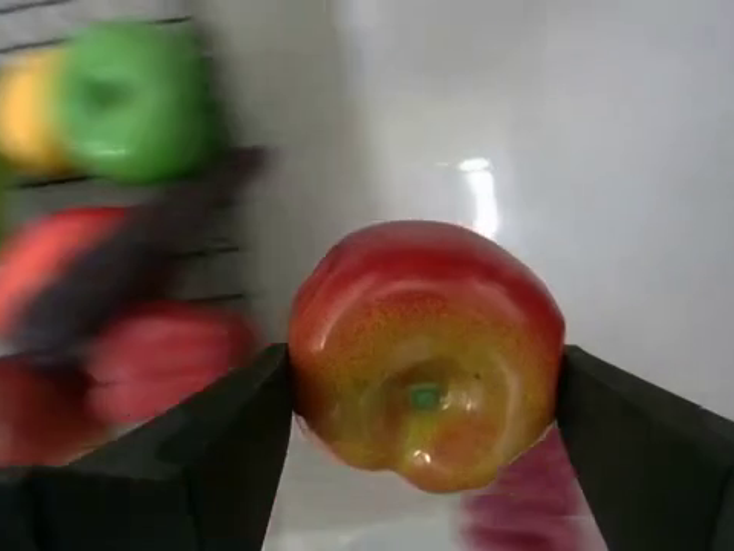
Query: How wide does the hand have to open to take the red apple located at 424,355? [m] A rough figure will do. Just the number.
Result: 0.05
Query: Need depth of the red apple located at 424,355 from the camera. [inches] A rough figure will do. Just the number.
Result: 4
